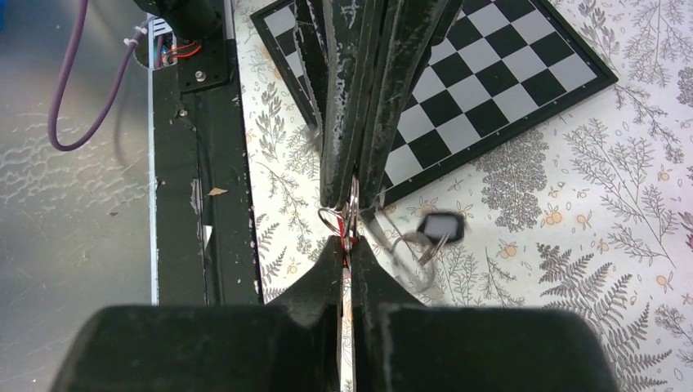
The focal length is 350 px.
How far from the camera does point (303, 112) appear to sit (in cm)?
41.6

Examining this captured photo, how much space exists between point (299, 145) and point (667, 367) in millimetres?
429

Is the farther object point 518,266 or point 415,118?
point 415,118

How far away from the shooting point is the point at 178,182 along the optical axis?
0.44m

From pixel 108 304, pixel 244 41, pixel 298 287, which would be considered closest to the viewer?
pixel 298 287

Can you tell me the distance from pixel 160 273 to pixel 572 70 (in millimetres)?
519

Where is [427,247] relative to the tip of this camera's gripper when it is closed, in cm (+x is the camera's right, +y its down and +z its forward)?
(8.4, 3.2, 22.9)

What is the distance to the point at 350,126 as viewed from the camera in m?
0.10

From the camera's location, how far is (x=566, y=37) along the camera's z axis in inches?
15.50

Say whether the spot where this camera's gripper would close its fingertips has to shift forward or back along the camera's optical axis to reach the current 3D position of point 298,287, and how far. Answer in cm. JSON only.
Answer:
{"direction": "back", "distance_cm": 5.8}

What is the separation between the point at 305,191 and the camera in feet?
1.36

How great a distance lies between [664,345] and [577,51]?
1.017 ft

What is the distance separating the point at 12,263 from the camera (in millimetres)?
445

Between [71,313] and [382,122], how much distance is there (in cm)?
49.1

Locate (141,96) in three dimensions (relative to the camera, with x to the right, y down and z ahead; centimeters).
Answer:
(-28.6, -14.2, 48.1)

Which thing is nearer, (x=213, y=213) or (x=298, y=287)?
(x=298, y=287)

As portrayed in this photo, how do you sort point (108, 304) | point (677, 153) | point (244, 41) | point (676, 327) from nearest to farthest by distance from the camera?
point (676, 327)
point (677, 153)
point (108, 304)
point (244, 41)

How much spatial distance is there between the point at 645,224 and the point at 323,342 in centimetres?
43.0

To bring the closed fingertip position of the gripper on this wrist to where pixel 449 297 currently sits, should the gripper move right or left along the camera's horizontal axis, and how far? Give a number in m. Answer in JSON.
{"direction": "right", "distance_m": 0.103}

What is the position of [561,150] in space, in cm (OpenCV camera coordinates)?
(23.2, -5.4, 38.3)

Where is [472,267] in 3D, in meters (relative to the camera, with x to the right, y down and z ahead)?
(0.128, 0.070, 0.367)

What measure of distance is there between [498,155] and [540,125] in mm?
60

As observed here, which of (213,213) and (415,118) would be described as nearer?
(415,118)

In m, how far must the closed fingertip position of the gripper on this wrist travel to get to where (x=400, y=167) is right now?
0.25

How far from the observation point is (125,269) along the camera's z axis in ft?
1.38

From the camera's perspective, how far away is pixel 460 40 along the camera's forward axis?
411 mm

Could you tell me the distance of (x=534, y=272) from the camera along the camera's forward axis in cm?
35.7
